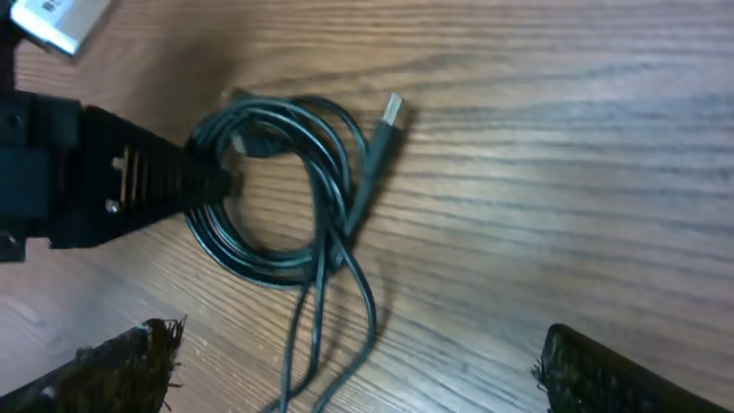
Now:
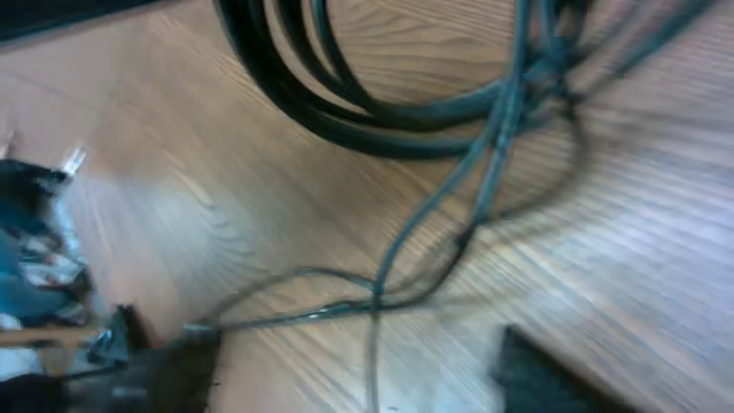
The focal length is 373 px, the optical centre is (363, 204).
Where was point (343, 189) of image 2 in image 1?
[145, 260]
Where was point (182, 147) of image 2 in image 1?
out of view
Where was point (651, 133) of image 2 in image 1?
[387, 89]
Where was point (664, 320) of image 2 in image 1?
[464, 304]
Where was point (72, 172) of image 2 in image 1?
out of view
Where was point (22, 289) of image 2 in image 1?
out of view
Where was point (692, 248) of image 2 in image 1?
[462, 210]
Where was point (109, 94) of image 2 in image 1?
out of view
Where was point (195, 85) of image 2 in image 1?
out of view
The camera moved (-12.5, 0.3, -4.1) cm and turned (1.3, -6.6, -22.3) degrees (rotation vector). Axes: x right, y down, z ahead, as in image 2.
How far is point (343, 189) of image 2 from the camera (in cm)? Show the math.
Match in image 1: (145, 260)
Lens distortion: small
Corrected for the turn = (145, 260) rotated by (-1.3, 6.6, 22.3) degrees = (192, 191)
Disparity in x = 192 − 343 = -151 px
Pixels from centre = 192 − 363 = -171 px
Depth = (focal length × move right − pixels from centre × move ahead) / disparity = (373 × (-12.5) − (-171) × (-4.1)) / (-151) = (-4662.5 − 701.1) / (-151) = -5363.6 / (-151) = 35.5 cm
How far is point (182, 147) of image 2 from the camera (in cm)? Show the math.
Match in image 1: out of view, so can't triangulate
Depth ≈ 53.0 cm
